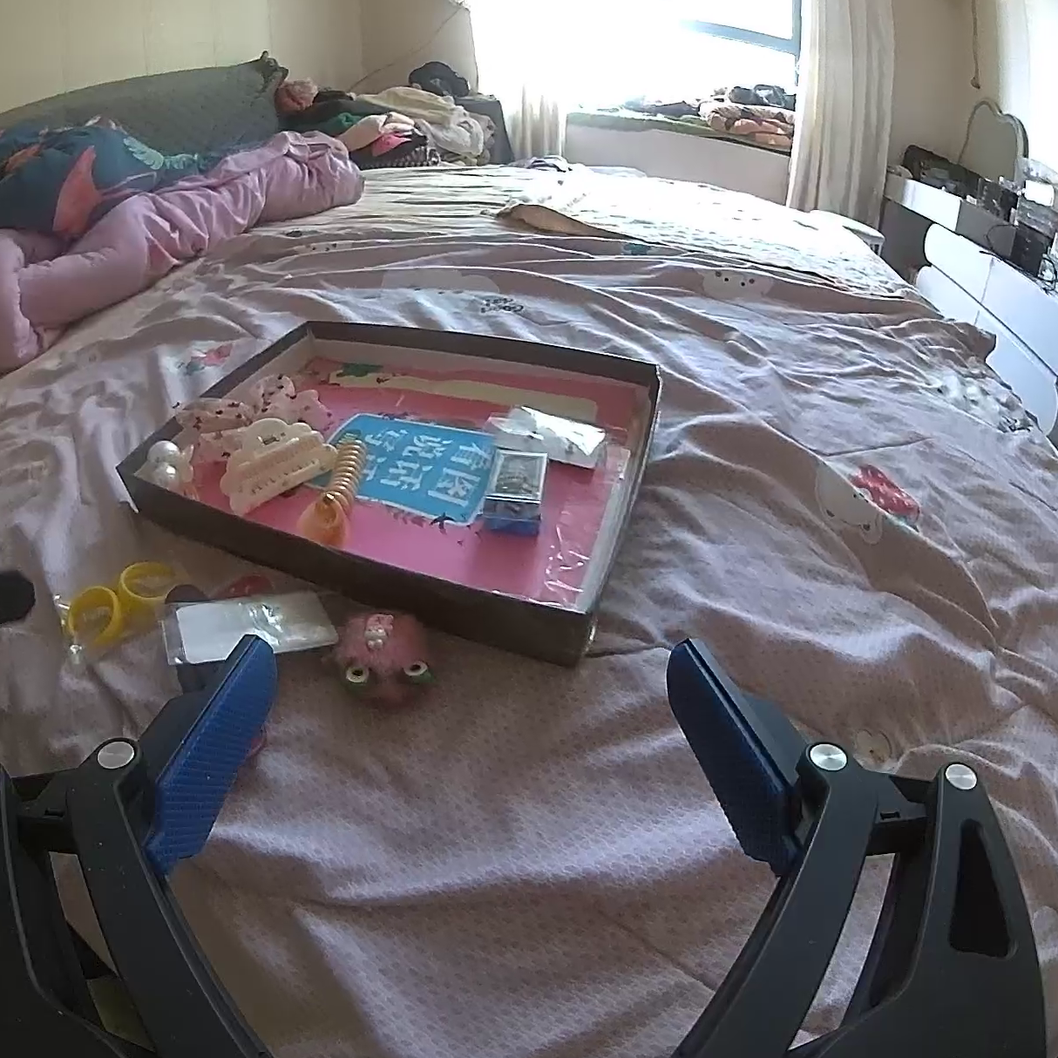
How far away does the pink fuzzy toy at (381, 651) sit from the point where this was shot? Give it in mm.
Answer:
205
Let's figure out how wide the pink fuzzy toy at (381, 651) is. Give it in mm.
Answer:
35
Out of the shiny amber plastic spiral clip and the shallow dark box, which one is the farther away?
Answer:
shiny amber plastic spiral clip
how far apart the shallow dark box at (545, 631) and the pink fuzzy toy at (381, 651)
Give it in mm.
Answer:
67
